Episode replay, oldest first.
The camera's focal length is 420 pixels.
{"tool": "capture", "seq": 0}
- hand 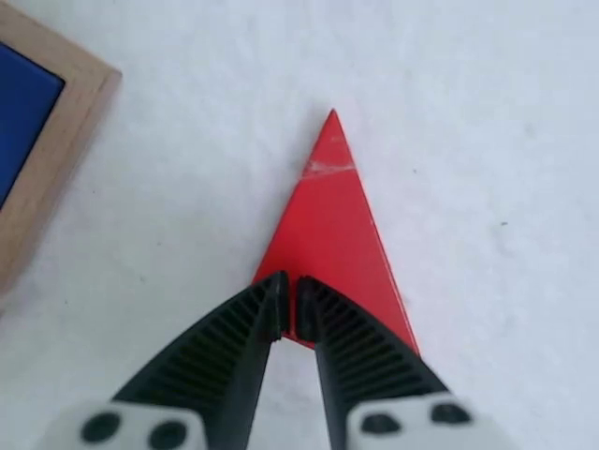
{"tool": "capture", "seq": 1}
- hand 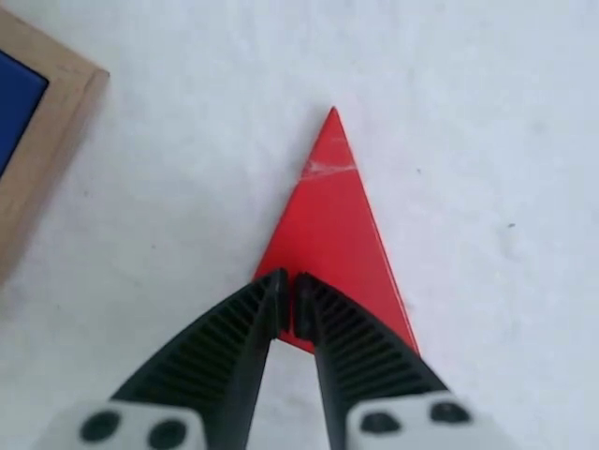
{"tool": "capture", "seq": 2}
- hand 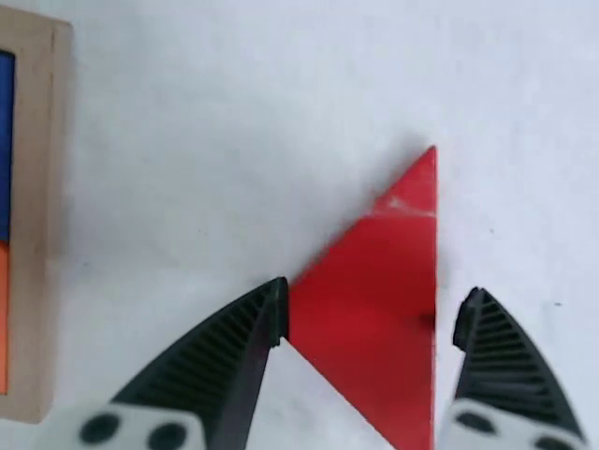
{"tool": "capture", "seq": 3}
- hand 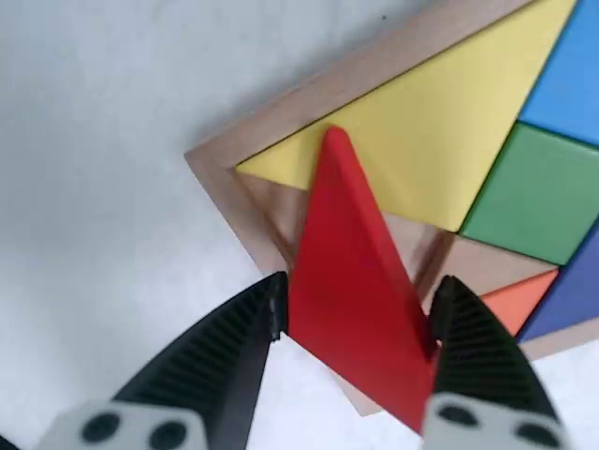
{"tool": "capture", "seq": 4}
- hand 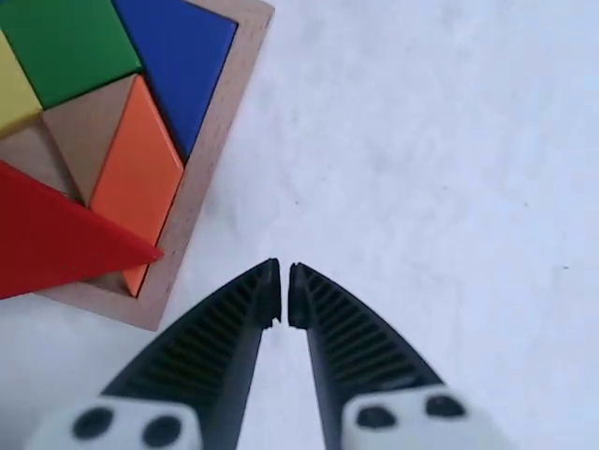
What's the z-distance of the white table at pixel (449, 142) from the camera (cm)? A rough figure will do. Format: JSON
{"value_cm": 16}
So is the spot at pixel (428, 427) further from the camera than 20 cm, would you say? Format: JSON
{"value": false}
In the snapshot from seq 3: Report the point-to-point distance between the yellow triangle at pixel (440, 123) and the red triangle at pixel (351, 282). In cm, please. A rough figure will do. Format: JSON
{"value_cm": 5}
